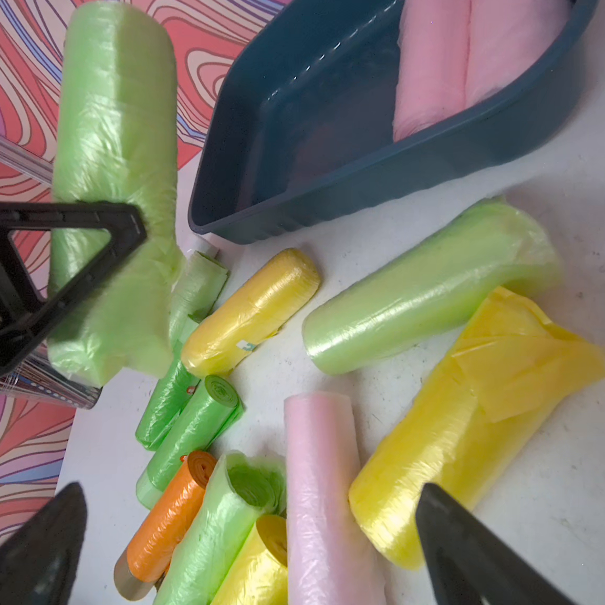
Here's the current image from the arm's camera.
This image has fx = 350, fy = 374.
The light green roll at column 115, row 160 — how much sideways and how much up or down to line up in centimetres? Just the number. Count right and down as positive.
[-6.1, -7.0]
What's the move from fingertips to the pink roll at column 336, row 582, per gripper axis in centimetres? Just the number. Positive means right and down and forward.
[4.8, 13.4, 5.0]
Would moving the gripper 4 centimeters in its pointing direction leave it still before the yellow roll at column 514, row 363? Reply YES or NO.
YES
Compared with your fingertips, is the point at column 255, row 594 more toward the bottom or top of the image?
bottom
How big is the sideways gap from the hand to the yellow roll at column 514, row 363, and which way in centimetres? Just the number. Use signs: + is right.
12.1
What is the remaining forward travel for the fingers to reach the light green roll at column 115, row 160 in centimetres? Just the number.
10.3
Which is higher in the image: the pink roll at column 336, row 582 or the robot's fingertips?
the robot's fingertips
